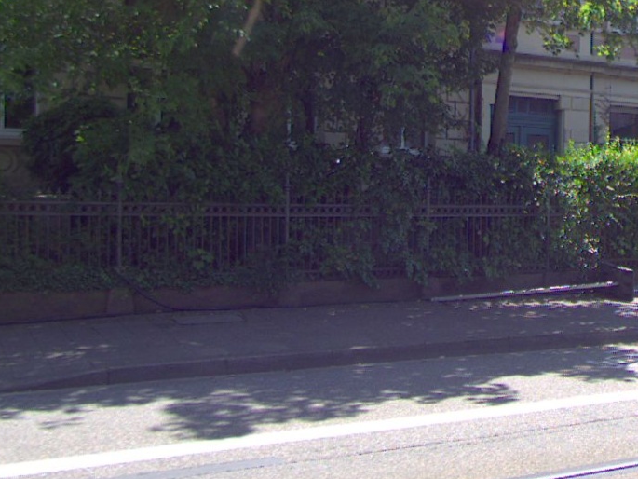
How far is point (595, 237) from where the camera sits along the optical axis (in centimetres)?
1411

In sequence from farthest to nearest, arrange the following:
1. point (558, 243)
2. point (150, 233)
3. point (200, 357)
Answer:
point (558, 243)
point (150, 233)
point (200, 357)

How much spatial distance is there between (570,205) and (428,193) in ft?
7.81

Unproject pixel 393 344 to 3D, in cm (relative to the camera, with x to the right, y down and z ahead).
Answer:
(74, 99, 903)

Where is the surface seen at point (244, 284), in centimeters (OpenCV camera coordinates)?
(-86, 50, 1117)

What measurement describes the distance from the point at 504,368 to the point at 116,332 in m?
3.99

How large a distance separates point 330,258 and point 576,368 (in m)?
4.15

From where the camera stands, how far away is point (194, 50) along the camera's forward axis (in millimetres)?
10849

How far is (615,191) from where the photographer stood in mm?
13320

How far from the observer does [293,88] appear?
11.8m

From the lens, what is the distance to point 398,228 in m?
11.9

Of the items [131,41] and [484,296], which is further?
[484,296]

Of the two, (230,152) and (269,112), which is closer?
(230,152)

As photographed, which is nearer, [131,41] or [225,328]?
[225,328]

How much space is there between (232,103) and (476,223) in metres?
3.82

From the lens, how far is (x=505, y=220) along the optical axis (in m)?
12.7

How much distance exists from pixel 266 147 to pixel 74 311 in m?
2.84

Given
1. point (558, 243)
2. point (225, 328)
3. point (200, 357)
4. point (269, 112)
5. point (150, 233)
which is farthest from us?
point (558, 243)

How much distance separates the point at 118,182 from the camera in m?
10.7

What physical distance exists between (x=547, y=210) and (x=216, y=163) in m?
4.77

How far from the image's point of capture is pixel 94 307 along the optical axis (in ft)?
34.8

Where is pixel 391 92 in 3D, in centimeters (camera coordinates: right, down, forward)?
(82, -157, 1013)

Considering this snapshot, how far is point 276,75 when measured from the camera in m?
11.8
